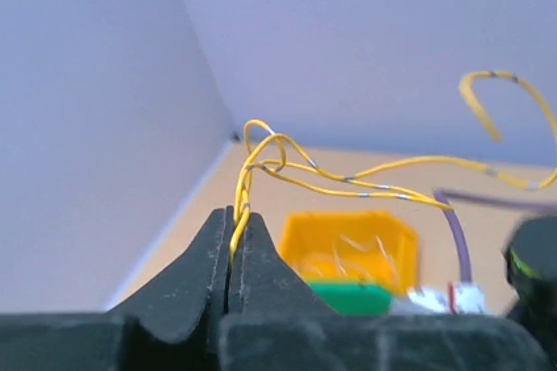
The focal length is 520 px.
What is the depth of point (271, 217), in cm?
86.9
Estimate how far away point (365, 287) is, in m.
0.619
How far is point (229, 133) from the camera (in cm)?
107.5
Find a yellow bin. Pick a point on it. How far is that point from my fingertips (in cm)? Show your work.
Where the fingertips would meet: pixel (237, 220), depth ≈ 14.9 cm
Yellow bin: pixel (328, 247), depth ≈ 75.3 cm
Ahead = object depth - fingertip depth = 75.3 - 14.9 = 60.4 cm
Right of the fingertips ≈ 10.9 cm
Down from the fingertips ≈ 10.7 cm
Distance = √(ahead² + right² + down²) = √(60.4² + 10.9² + 10.7²) = 62.3 cm
